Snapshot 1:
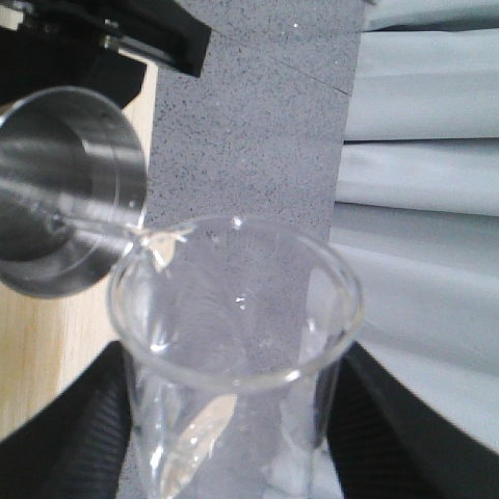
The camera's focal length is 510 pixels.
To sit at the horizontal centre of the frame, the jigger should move right.
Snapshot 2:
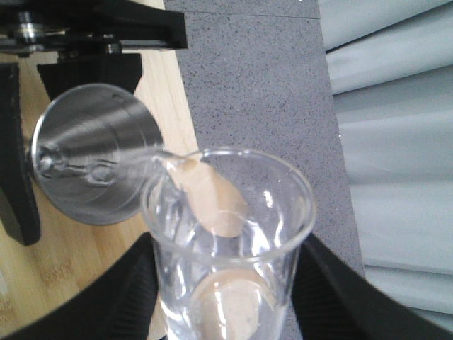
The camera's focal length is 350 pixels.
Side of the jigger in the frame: left.
